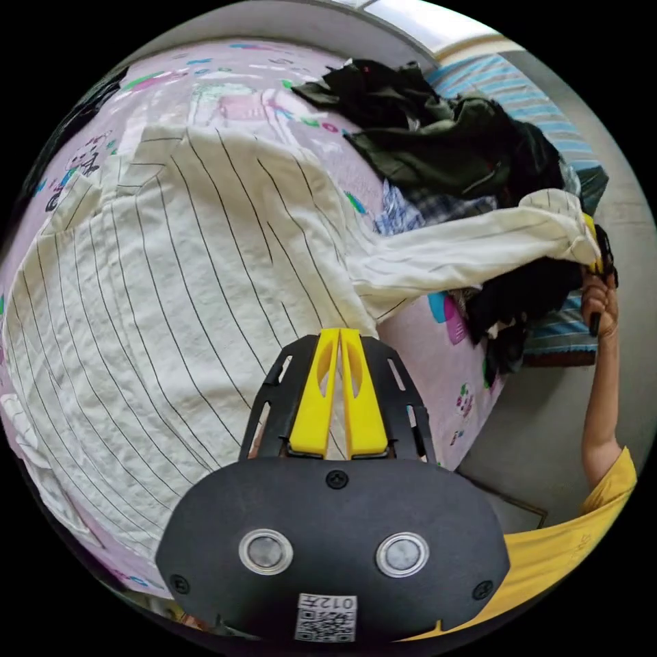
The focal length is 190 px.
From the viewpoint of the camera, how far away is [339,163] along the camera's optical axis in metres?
0.241

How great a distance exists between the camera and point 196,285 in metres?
0.136

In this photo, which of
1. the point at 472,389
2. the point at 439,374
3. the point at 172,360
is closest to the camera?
the point at 172,360

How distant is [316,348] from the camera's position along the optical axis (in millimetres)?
104

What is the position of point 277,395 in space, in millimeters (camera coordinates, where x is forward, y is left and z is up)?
(78, 23, -26)

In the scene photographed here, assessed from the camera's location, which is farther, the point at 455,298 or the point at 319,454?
the point at 455,298

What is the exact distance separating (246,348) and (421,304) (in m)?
0.291

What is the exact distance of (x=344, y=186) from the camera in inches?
9.59

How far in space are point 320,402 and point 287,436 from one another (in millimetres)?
20

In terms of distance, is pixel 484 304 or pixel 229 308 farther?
pixel 484 304

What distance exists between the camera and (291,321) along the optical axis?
7.14 inches

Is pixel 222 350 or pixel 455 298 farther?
pixel 455 298

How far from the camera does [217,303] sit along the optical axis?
0.470 ft

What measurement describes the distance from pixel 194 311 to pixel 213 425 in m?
0.100

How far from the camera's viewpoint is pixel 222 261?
0.477 feet

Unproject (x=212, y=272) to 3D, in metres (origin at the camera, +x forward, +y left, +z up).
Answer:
(0.141, 0.102, 0.052)

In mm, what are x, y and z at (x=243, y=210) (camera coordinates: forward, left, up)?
(155, 86, 121)

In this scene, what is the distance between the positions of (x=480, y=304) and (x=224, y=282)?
1.656 ft

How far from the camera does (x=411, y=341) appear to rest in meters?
0.296

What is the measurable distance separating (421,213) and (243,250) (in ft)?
1.147

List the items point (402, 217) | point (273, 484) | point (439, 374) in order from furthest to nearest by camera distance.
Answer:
point (439, 374)
point (402, 217)
point (273, 484)

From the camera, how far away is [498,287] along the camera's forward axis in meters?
0.364

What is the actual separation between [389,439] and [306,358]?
55 millimetres
